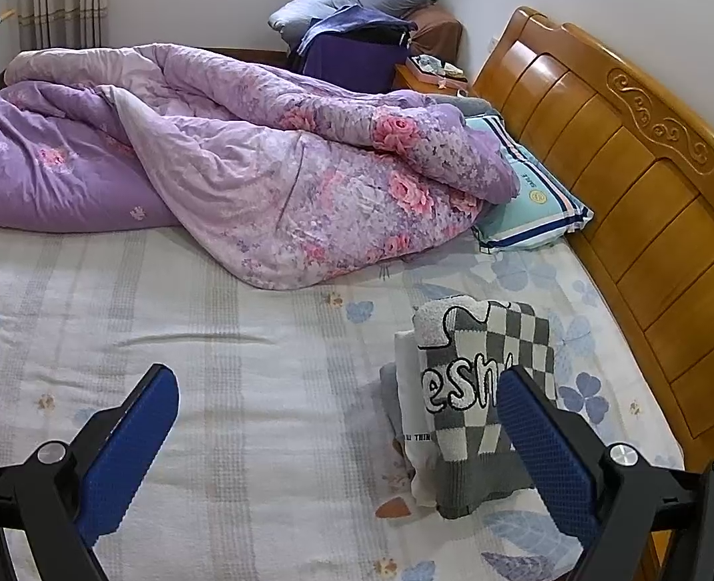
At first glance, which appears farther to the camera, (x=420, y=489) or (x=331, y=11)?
(x=331, y=11)

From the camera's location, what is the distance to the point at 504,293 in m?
1.045

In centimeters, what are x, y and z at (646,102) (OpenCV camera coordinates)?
(90.7, -54.7, 93.6)

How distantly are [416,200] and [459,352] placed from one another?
0.483 m

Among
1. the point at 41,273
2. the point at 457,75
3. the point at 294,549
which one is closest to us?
the point at 294,549

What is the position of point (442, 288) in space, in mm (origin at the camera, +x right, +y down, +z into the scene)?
(212, -4, 1007)

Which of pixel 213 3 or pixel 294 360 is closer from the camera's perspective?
pixel 294 360

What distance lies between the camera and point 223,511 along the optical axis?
576mm

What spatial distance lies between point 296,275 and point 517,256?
656 mm

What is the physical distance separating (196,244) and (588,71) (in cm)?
137.9

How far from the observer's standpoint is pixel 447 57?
2.086 meters

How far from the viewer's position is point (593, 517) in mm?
72

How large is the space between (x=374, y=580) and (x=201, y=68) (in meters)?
1.435

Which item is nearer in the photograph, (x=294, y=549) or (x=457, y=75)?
(x=294, y=549)

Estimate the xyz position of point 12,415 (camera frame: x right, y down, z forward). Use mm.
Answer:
(-621, 249, 531)

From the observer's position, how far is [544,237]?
115.6 cm

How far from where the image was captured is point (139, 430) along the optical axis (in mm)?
97

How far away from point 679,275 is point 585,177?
467 millimetres

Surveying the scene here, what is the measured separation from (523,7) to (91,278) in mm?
1909

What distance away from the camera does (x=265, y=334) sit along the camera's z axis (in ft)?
2.663

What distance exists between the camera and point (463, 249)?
1.117m

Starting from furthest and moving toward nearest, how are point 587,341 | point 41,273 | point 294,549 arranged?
point 587,341 → point 41,273 → point 294,549

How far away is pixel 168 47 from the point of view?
115.7 centimetres
